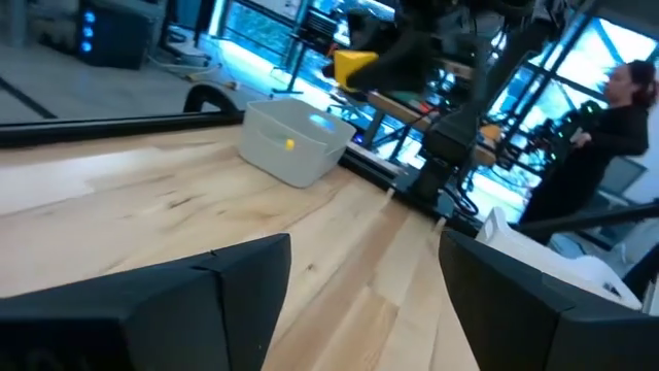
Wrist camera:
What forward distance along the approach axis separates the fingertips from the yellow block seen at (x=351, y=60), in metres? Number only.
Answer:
0.221
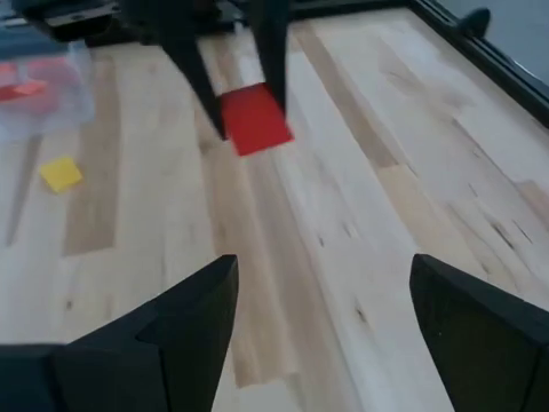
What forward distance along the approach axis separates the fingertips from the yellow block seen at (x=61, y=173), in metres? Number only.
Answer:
0.276
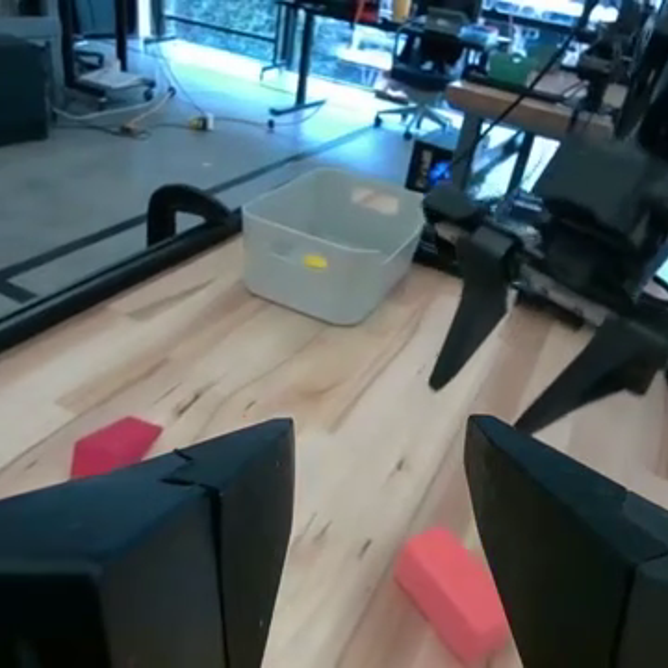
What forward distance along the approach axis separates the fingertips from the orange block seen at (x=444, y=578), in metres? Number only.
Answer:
0.154
